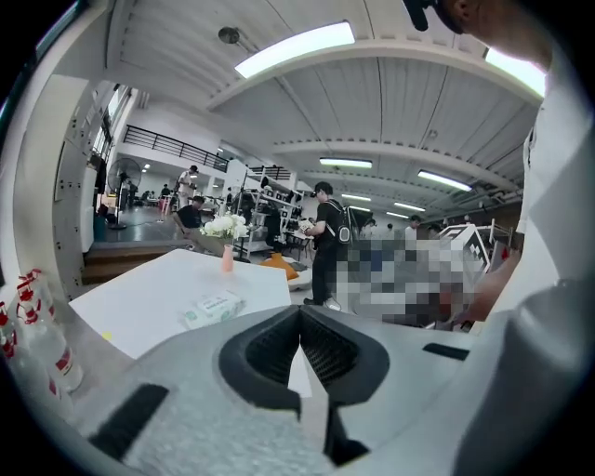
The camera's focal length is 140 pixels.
the point at column 228, row 232 depth:
0.55 meters
point-to-point distance the pack at column 211, row 308–the point at column 392, row 170:
4.47 meters
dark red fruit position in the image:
Not in frame
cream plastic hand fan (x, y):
Not found
